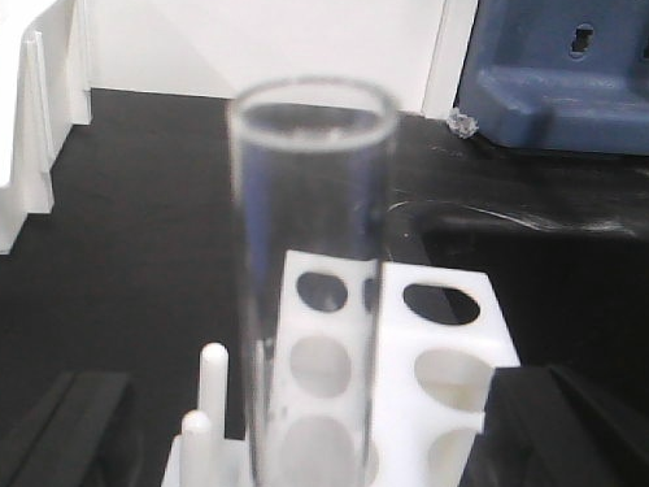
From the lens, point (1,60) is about 30.8 cm away.
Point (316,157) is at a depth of 8.0 cm.
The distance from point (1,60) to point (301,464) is 28.2 cm.
